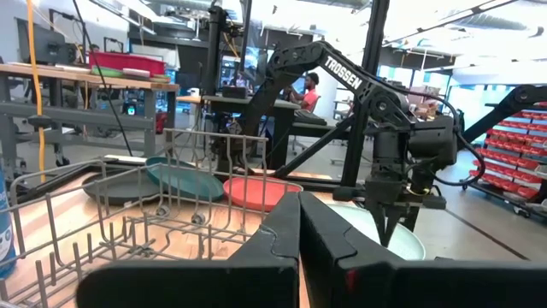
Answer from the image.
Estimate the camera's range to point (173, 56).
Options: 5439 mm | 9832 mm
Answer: 5439 mm
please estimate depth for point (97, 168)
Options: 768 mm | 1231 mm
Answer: 768 mm
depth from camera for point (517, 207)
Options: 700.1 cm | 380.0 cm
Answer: 380.0 cm
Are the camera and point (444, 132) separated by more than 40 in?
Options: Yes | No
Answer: No
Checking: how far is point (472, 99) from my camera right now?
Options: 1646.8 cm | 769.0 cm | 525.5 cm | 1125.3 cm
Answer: 525.5 cm
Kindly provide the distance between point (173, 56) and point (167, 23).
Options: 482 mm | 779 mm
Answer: 779 mm
